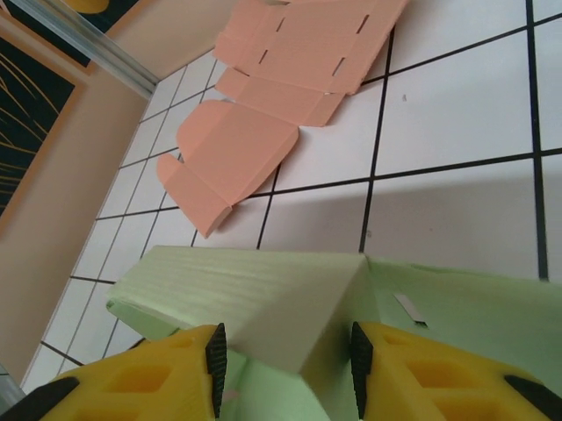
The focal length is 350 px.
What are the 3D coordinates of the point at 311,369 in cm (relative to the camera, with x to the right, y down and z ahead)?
(0.8, 3.8, 8.5)

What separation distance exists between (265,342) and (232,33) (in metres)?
0.47

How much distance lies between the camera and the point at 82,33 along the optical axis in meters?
0.64

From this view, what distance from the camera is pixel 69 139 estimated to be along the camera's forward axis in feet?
2.07

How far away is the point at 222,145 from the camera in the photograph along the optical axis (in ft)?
1.33

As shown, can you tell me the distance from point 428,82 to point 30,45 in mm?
673

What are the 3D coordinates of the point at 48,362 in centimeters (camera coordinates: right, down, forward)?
(-31.6, 20.3, 46.8)

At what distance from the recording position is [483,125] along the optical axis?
21.8 centimetres

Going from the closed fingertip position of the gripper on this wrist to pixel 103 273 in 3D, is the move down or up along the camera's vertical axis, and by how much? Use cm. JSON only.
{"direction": "down", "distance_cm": 4.8}

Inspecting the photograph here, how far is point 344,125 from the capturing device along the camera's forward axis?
298 mm

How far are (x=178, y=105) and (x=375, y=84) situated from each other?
1.224ft

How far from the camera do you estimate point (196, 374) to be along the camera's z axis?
0.07 metres

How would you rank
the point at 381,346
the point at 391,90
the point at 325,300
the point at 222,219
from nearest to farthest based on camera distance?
the point at 381,346, the point at 325,300, the point at 391,90, the point at 222,219

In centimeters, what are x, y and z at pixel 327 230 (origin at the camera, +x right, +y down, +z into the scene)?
(3.6, 1.2, 26.2)

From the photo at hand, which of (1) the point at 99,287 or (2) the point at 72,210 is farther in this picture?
(2) the point at 72,210

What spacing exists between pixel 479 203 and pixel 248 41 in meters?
0.38

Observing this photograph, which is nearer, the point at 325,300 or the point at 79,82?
the point at 325,300

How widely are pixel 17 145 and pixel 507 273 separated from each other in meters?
0.70

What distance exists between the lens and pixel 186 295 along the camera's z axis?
0.451 ft

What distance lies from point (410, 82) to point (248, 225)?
182 millimetres

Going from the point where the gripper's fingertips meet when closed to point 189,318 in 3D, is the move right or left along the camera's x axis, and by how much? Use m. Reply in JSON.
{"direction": "left", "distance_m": 0.035}

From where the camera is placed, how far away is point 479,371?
0.06 metres

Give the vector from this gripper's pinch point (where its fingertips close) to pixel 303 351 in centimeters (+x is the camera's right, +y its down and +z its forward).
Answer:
(0.4, 0.0, -0.7)

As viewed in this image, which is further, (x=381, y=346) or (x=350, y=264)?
(x=350, y=264)

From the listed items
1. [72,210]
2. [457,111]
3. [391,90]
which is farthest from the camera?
[72,210]

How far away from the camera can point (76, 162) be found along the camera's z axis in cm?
63.3

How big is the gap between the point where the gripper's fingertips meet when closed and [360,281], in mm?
27
